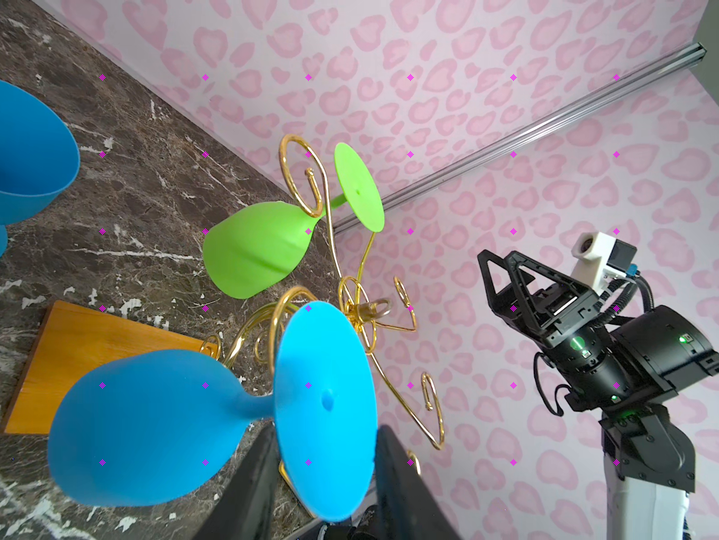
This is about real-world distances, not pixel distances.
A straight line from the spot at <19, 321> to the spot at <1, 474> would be 12.8 cm long.
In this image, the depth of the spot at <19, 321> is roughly 26.7 cm.
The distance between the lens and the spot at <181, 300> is 43.9 cm.
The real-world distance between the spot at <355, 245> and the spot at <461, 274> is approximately 36.4 cm.
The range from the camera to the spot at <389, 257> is 100.5 cm.
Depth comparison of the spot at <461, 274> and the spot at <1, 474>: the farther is the spot at <461, 274>.
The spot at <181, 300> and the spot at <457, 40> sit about 69.3 cm from each other.
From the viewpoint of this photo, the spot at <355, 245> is 107.3 cm away.
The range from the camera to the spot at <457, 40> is 62.9 cm.
